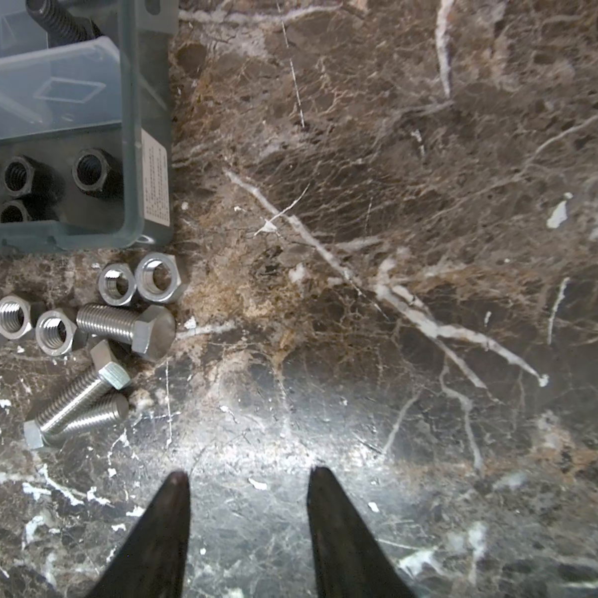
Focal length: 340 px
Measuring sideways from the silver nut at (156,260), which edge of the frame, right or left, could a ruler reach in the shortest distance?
left
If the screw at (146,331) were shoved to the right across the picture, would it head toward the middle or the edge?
the middle
